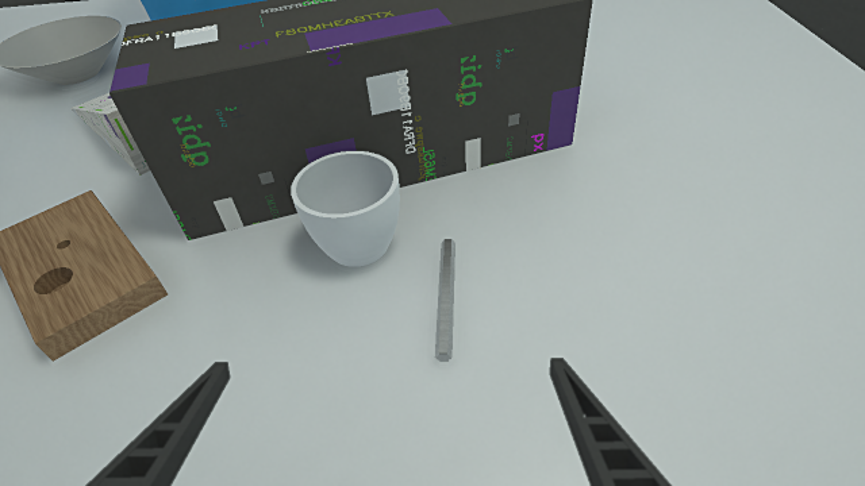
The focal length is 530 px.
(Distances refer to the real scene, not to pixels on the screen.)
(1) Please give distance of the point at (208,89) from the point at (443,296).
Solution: 157 millimetres
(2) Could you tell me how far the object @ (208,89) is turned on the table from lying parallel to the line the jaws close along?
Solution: 17°
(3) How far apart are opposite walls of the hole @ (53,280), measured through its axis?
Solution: 19 millimetres
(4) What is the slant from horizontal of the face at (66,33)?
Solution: 45°
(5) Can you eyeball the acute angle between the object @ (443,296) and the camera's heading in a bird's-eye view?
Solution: 7°
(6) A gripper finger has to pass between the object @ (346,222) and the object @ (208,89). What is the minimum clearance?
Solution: 14 millimetres
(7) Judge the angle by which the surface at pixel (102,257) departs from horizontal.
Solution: 0°
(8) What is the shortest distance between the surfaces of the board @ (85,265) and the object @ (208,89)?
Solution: 27 millimetres
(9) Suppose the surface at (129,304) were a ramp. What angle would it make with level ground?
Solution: 90°
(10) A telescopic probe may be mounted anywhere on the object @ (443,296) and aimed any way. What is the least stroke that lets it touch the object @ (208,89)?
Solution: 61 millimetres
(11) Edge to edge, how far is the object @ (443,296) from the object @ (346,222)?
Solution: 27 millimetres
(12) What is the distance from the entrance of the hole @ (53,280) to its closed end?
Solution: 12 millimetres
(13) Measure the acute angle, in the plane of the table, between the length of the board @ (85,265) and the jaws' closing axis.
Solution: 48°
